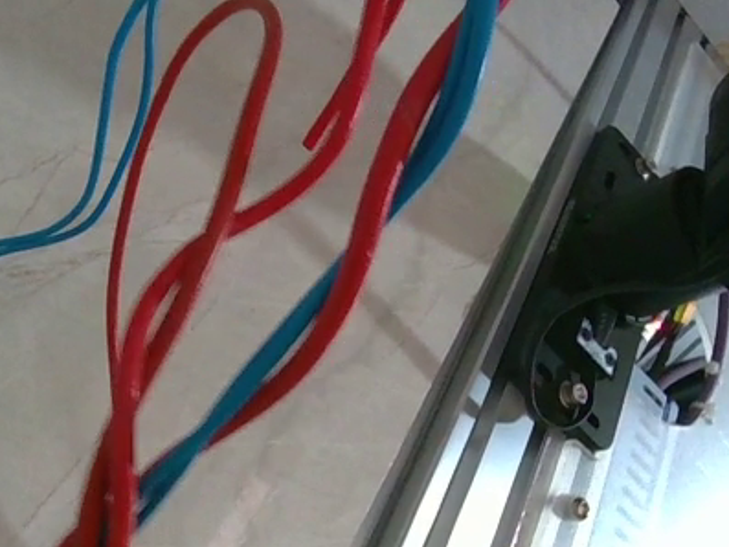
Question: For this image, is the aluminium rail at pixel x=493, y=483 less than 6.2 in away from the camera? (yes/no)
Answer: no

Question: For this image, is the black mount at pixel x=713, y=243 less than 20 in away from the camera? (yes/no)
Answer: yes

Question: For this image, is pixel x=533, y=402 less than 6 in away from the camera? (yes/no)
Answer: no

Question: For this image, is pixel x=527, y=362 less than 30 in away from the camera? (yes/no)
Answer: yes

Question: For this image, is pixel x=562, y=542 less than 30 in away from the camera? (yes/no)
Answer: yes

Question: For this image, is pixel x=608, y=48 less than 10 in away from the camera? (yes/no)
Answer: no

